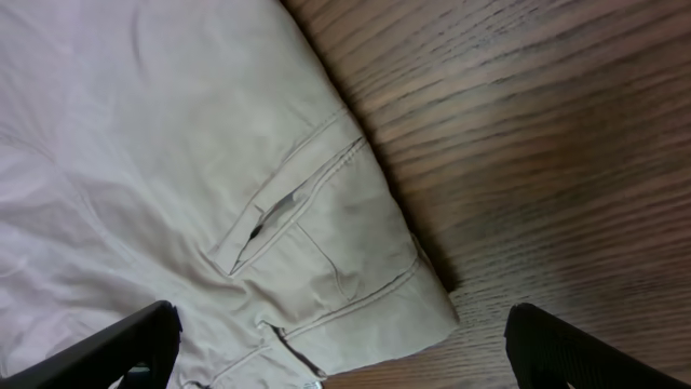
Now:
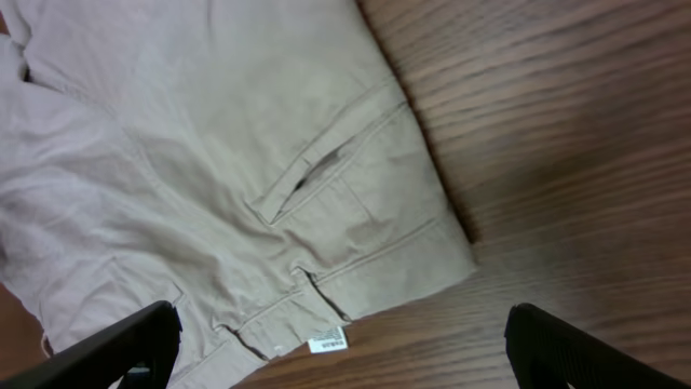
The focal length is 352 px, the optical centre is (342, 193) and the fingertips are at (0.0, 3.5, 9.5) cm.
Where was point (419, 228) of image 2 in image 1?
[387, 285]
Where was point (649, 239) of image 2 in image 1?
[656, 285]
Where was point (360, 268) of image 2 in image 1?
[328, 324]
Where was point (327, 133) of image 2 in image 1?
[277, 178]
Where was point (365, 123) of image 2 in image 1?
[316, 167]
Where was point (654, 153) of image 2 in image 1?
[655, 187]
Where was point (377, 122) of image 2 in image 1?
[329, 165]
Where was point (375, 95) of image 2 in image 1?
[324, 134]
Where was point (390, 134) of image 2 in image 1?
[345, 177]
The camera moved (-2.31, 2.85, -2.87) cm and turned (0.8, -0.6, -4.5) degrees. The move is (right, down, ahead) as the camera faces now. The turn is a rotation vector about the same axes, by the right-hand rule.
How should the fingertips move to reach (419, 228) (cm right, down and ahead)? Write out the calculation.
Match in image 1: (387, 285)
Lens distortion: small
With the camera's turn undone = (387, 285) rotated by (-0.8, 0.6, 4.5) degrees = (383, 294)
Parallax in y = 294 − 228 = 66 px
Pixels from centre = 294 − 193 = 101 px
Depth = (focal length × move down − pixels from centre × move ahead) / parallax = (352 × 2.85 − 101 × (-2.87)) / 66 = (1003.2 − (-289.87)) / 66 = 1293.07 / 66 = 19.6 cm
Right of the camera = (x − centre x) × depth / focal length = (419 − 342) × 19.6 / 352 = 4.3 cm
Down from the camera = (y − centre y) × depth / focal length = (228 − 193) × 19.6 / 352 = 1.9 cm
From the fingertips = (right, down, depth) − fingertips = (4.3, 1.9, 19.6) − (0.0, 3.5, 9.5) = (4.3, -1.6, 10.1) cm
If I closed now, would that point be between the fingertips? no
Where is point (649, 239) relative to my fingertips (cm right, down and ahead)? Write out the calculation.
Match in image 1: (656, 285)
Lens distortion: small
With the camera's turn undone = (656, 285) rotated by (-0.8, 0.6, 4.5) degrees = (656, 316)
Parallax in y = 316 − 239 = 77 px
Pixels from centre = 316 − 193 = 123 px
Depth = (focal length × move down − pixels from centre × move ahead) / parallax = (352 × 2.85 − 123 × (-2.87)) / 77 = (1003.2 − (-353.01)) / 77 = 1356.21 / 77 = 17.6 cm
Right of the camera ≈ 15.6 cm
Down from the camera ≈ 2.3 cm
From the fingertips = (right, down, depth) − fingertips = (15.6, 2.3, 17.6) − (0.0, 3.5, 9.5) = (15.6, -1.2, 8.1) cm
If I closed now, would that point be between the fingertips? no
